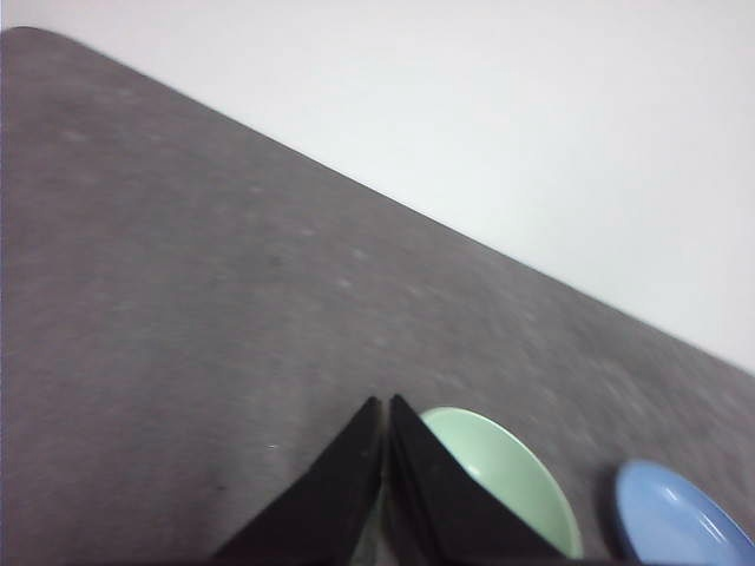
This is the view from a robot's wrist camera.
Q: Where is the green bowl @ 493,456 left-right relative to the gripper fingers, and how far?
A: 80 mm to the right
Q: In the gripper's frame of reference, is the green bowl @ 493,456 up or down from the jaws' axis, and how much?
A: 194 mm down
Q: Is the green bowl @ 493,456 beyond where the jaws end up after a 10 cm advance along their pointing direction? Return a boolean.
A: true
